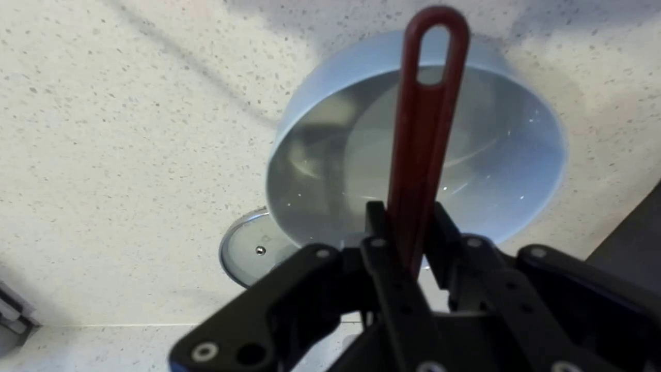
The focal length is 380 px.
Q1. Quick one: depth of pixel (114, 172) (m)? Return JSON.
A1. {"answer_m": 0.301}

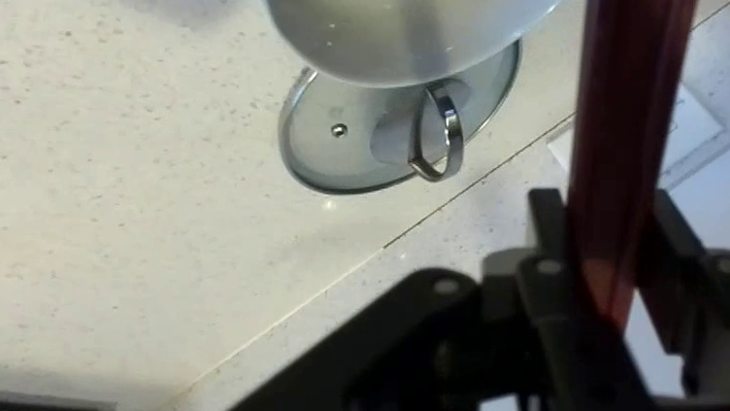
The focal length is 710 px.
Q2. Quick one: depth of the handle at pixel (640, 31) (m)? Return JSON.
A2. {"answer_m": 0.114}

